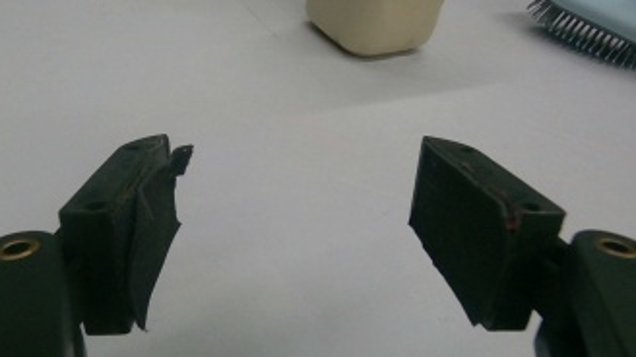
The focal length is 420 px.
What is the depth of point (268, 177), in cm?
20.3
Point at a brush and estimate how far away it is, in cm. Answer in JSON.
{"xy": [609, 12], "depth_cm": 34.3}
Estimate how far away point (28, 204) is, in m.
0.172
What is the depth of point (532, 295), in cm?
8.1
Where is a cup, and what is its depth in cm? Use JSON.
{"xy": [381, 0], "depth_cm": 27.1}
